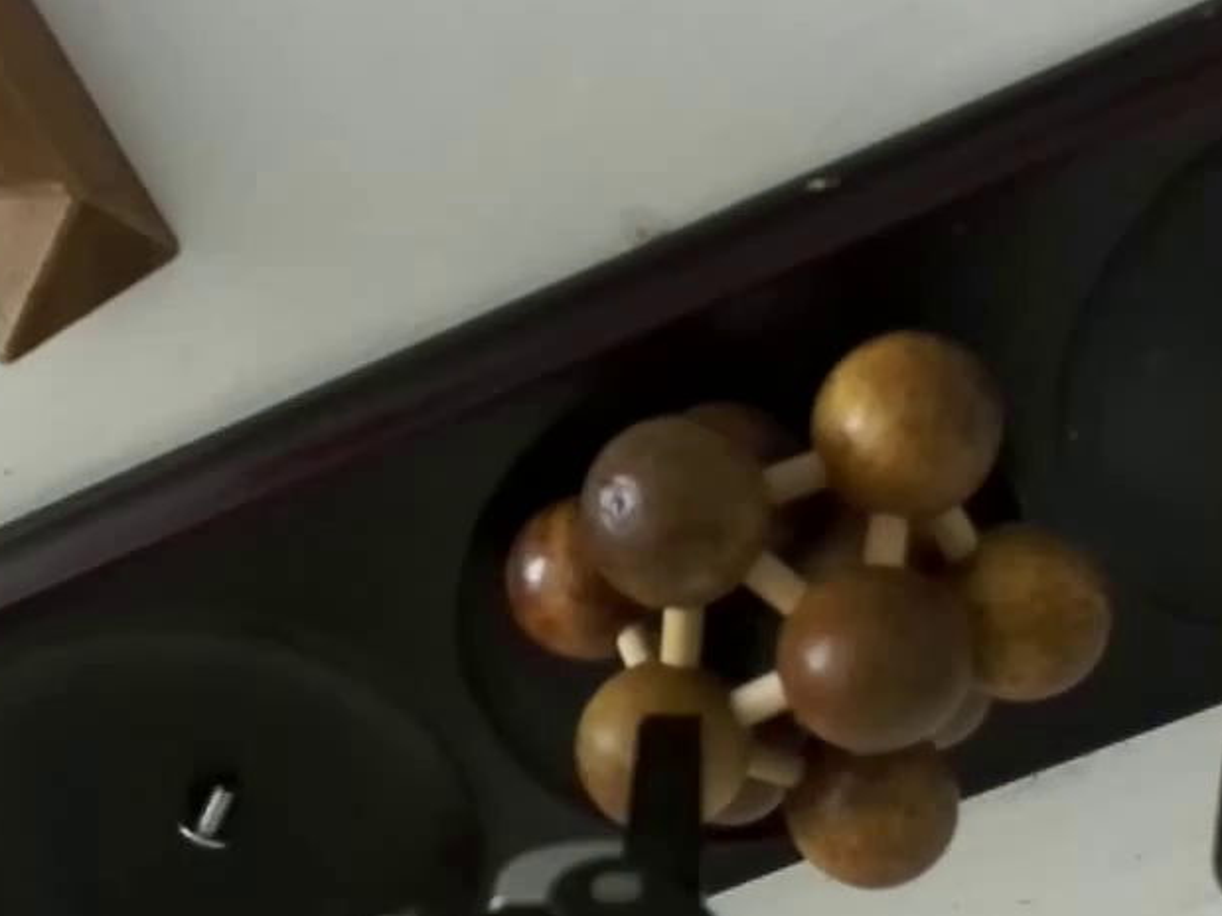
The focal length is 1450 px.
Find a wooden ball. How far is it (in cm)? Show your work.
Location: (873, 660)
Opposite edges: (777, 674), (975, 640)
Size in pixels = √((975 − 777)² + (674 − 640)²) = 201 px
Actual size ≈ 2.4 cm
Depth = focal length × actual size ÷ size in pixels = 1450 × 2.4 ÷ 201 = 17.3 cm
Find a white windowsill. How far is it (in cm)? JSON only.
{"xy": [381, 103], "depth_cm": 18.4}
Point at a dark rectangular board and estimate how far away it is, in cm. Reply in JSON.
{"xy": [228, 539], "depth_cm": 20.4}
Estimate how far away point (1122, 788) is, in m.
0.263
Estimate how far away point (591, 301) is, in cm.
19.6
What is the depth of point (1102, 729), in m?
0.246
